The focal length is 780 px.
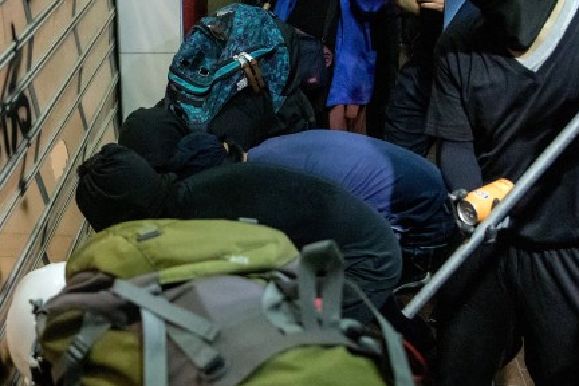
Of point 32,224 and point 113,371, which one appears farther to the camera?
point 32,224

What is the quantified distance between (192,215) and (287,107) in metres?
1.57

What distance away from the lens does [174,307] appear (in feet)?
5.51

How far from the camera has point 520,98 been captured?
2891 millimetres

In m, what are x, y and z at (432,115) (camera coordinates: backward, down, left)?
(-3.10, -0.30, -0.56)

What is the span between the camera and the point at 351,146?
3204 mm

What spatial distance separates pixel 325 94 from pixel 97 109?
1.37 metres

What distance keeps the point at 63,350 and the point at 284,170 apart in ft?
3.64

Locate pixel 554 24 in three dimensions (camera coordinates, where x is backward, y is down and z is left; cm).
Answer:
(-286, -60, -94)

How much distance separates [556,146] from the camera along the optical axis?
8.88 feet

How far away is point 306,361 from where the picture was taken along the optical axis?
1.56 m

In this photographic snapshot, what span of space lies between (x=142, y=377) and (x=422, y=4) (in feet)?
9.76

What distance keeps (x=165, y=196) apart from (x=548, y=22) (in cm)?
151

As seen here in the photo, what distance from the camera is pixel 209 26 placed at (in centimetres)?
395

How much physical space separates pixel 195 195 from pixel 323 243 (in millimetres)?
1054

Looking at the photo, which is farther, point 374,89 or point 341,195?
point 374,89

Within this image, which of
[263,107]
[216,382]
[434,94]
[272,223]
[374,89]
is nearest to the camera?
[216,382]

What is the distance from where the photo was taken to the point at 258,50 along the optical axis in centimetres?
397

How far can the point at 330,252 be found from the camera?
5.56ft

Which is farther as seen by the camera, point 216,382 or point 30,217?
point 30,217

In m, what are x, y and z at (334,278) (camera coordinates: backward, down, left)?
(-1.70, 0.18, -0.10)

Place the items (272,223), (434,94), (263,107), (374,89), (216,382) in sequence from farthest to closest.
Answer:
(374,89) → (263,107) → (434,94) → (272,223) → (216,382)

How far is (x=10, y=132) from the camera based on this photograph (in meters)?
3.03
